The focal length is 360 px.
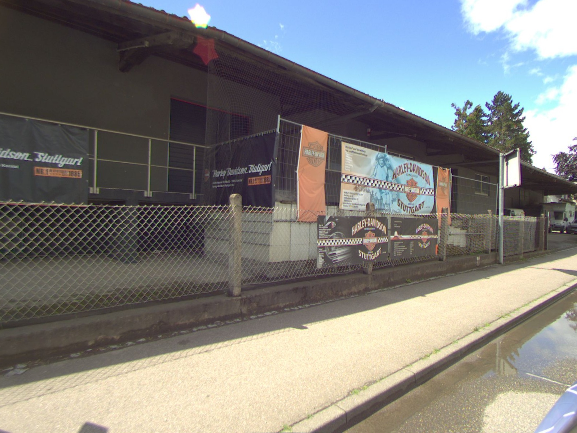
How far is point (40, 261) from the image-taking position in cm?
707

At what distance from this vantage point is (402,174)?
905cm

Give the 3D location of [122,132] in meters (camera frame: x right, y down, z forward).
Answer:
(-3.98, -1.93, 8.60)

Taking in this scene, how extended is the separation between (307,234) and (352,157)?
209 centimetres

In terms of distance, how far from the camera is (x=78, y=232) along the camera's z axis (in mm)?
7950

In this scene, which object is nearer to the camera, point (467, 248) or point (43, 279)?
point (43, 279)

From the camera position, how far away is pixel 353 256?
600cm

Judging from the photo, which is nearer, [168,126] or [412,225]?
[412,225]

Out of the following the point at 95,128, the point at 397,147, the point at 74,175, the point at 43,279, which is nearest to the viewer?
the point at 43,279

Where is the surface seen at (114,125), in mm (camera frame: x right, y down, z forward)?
(-4105, -2063, 8475)

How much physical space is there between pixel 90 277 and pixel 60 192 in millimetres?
1601

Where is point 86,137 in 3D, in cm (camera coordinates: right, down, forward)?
(-372, -140, 661)

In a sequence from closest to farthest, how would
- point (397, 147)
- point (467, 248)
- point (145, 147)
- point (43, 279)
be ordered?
point (43, 279) < point (145, 147) < point (467, 248) < point (397, 147)

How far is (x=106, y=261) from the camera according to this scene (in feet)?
24.0

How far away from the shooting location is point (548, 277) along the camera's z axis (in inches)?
340

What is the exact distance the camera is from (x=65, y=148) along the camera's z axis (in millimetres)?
6382

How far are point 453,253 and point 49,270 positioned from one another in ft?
33.2

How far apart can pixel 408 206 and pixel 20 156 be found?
326 inches

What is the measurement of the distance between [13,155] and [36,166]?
0.35 m

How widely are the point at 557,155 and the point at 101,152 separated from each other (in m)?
78.7

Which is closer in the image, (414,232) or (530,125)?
(414,232)

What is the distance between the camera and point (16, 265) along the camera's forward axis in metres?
6.49

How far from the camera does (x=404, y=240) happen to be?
23.6 ft
